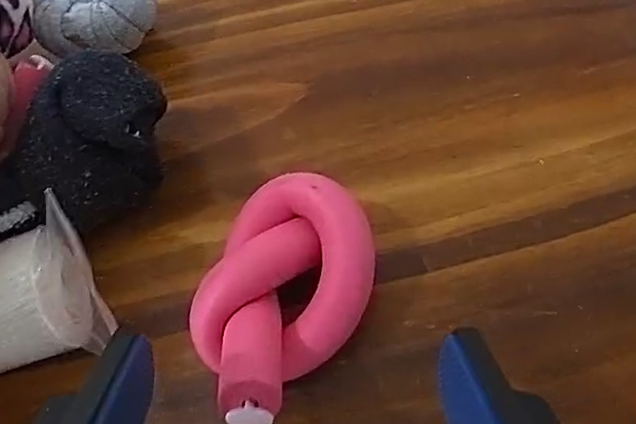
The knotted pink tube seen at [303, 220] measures 1.6 inches across.
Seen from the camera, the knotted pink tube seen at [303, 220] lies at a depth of 6.5 inches.
